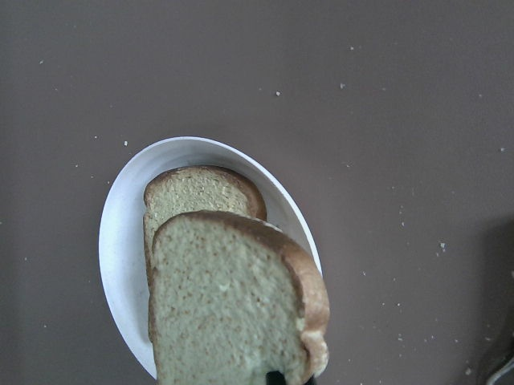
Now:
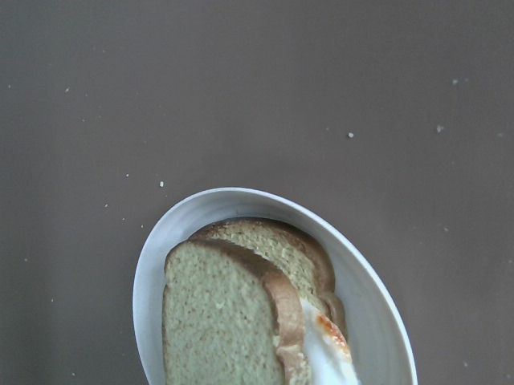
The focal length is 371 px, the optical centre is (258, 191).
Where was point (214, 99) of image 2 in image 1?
[171, 67]
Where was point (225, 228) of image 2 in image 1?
[177, 173]
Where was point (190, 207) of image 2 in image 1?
[149, 157]
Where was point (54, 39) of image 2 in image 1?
[29, 16]
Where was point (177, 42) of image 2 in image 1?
[140, 17]
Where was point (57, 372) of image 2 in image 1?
[28, 327]
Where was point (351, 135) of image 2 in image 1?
[278, 93]
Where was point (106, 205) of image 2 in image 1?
[76, 166]
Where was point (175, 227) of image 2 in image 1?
[136, 177]
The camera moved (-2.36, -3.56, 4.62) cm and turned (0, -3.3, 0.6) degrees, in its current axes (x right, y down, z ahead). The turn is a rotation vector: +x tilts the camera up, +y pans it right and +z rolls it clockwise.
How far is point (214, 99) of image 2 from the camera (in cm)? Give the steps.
Match in image 1: (171, 67)
Lens distortion: small
Corrected for the turn = (171, 67) rotated by (0, 3.3, -0.6) degrees = (192, 69)
Disparity in y = 69 - 99 = -30 px
Pixels from centre = 69 - 191 = -122 px
Depth = (focal length * move down - pixels from centre * move ahead) / disparity = (371 * (-3.56) - (-122) * 4.62) / (-30) = (-1320.76 - (-563.64)) / (-30) = -757.12 / (-30) = 25.2 cm
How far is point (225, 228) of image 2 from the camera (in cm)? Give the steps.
Match in image 1: (177, 173)
Lens distortion: small
Corrected for the turn = (177, 173) rotated by (0, 3.3, -0.6) degrees = (199, 174)
Disparity in y = 174 - 228 = -54 px
Pixels from centre = 174 - 191 = -17 px
Depth = (focal length * move down - pixels from centre * move ahead) / disparity = (371 * (-3.56) - (-17) * 4.62) / (-54) = (-1320.76 - (-78.54)) / (-54) = -1242.22 / (-54) = 23.0 cm
